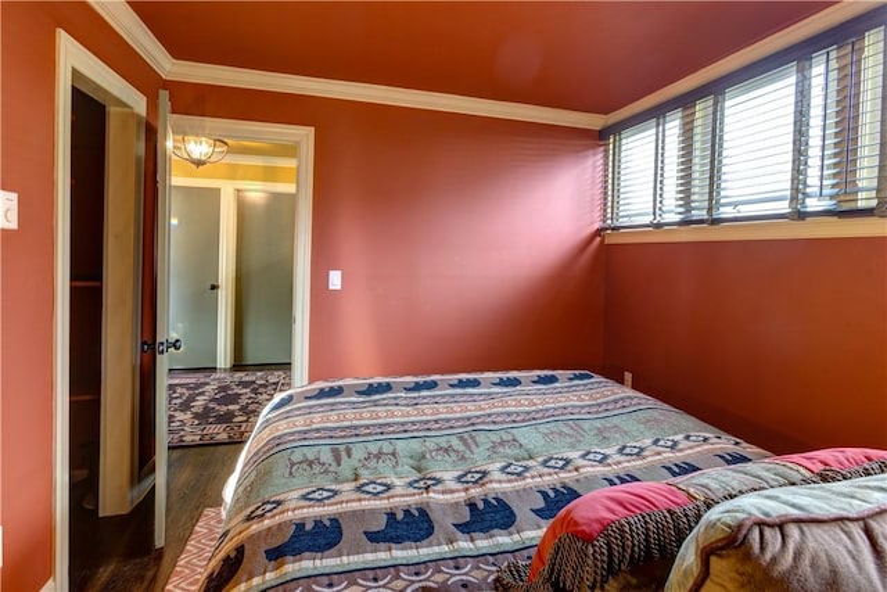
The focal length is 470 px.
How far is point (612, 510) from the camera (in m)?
0.83
